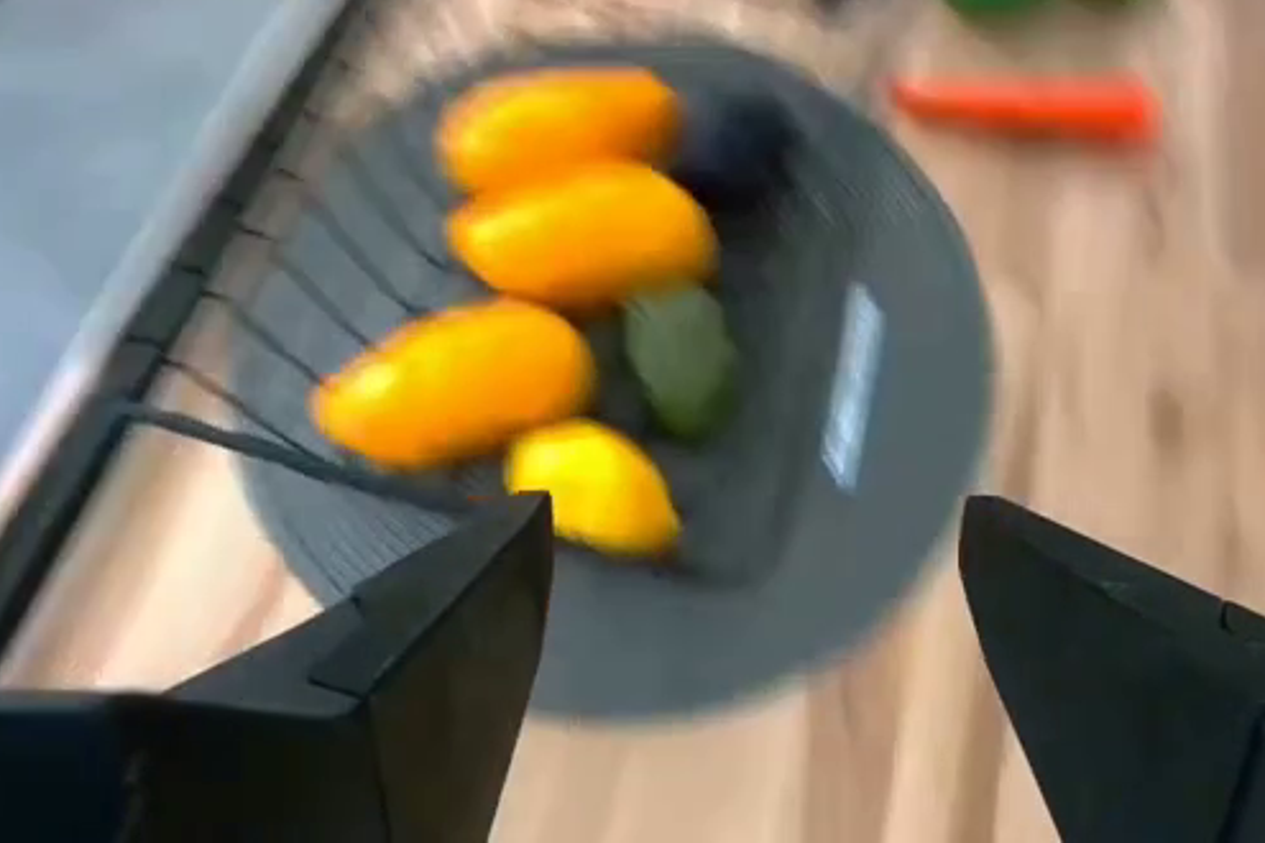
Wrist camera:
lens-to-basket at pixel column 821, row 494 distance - 37.5 cm
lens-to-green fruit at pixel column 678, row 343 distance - 35.1 cm
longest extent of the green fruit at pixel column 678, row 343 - 6.4 cm
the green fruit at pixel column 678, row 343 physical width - 4.3 cm
